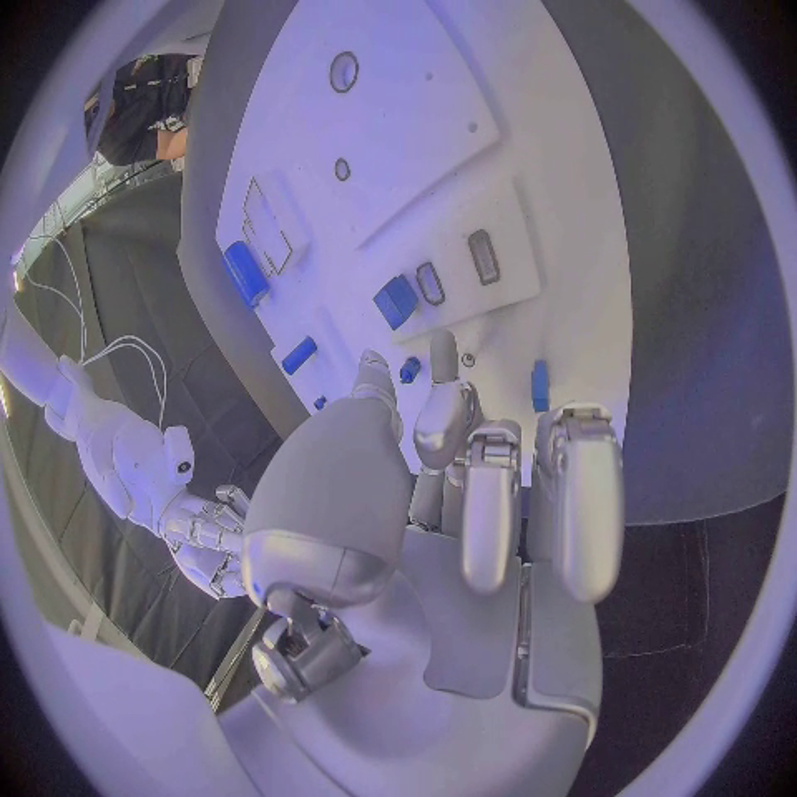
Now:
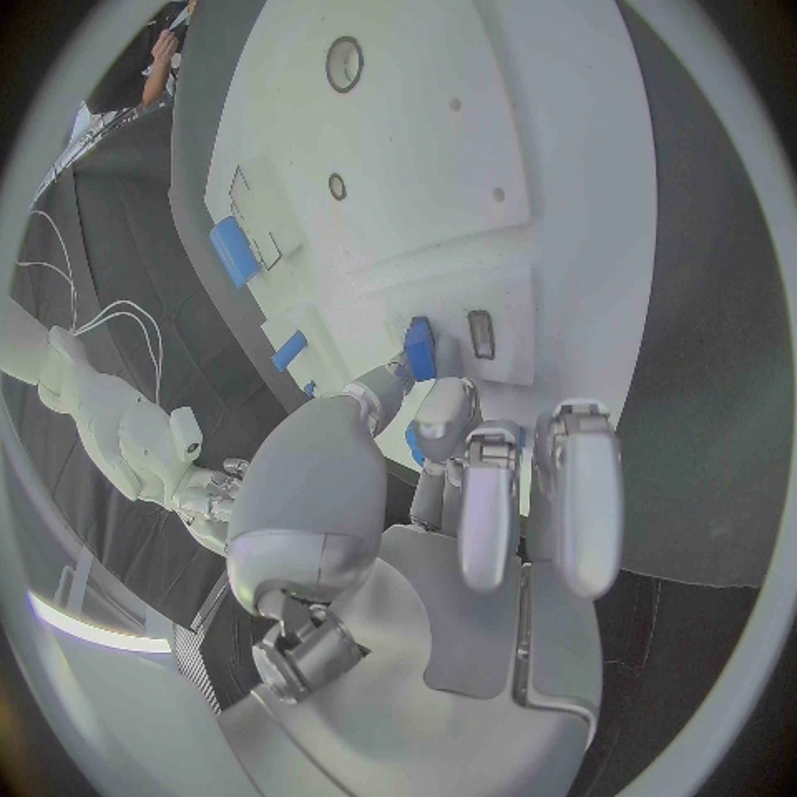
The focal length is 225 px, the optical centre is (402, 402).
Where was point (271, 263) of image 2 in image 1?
[281, 264]
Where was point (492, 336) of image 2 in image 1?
[493, 254]
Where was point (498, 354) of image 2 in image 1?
[503, 272]
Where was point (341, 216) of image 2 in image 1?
[346, 195]
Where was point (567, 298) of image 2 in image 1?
[549, 195]
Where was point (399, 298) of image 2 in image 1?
[403, 255]
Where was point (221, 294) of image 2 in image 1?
[230, 339]
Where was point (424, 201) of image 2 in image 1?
[415, 154]
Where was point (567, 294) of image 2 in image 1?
[548, 192]
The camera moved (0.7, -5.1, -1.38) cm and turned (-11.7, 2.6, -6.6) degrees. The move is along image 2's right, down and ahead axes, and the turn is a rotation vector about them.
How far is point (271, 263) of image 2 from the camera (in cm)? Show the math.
Match in image 1: (281, 264)
Lens distortion: too large to triangulate
Estimated depth ≈ 15.2 cm
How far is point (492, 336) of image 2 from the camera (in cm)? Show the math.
Match in image 1: (493, 254)
Lens distortion: too large to triangulate
Estimated depth ≈ 10.6 cm
